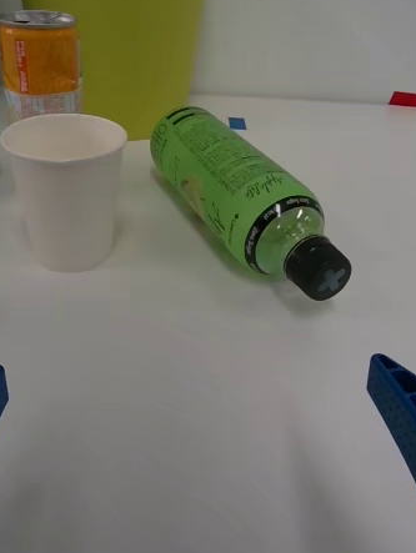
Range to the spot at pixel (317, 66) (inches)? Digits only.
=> 24.4
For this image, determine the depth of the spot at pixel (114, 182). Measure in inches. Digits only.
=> 11.4
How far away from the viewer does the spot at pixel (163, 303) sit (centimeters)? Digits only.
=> 29.5
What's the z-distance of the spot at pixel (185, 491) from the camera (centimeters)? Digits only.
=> 20.6
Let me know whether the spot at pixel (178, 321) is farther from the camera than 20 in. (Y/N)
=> N.
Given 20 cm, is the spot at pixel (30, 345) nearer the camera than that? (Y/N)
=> N.
